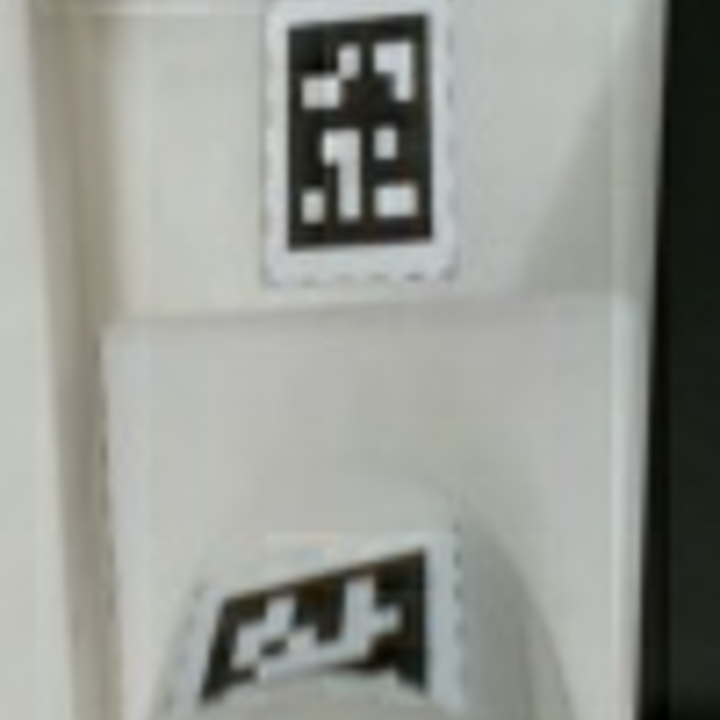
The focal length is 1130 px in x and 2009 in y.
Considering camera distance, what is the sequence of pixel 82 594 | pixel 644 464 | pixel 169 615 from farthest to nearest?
pixel 644 464 → pixel 82 594 → pixel 169 615

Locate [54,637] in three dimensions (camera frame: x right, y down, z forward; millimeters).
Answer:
(-44, 22, 158)

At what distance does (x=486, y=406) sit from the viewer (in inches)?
4.76

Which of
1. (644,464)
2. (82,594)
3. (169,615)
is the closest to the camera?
(169,615)

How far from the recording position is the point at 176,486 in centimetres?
12.1

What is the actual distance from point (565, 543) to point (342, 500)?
2.4 cm

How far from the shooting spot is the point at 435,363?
0.394ft

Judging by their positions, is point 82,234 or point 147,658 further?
point 82,234

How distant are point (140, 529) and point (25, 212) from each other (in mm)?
40

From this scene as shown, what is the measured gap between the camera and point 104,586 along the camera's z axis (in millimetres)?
166

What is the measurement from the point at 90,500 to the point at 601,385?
0.08 meters

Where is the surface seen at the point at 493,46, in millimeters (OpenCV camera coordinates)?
(18, -24, 165)

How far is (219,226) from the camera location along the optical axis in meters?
0.17

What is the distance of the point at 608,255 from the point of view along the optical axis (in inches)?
6.61

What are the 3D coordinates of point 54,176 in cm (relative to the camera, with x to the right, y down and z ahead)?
(-4.2, -1.5, 15.6)

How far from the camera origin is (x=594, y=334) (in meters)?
0.12

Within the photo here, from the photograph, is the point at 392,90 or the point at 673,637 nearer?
the point at 392,90

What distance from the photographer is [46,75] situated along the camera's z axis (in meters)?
0.15

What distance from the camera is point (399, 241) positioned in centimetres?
15.9

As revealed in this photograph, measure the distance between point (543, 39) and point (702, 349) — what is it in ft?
0.14

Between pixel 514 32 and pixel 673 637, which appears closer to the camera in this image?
pixel 514 32

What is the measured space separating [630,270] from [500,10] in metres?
0.03

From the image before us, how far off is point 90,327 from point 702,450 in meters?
0.10
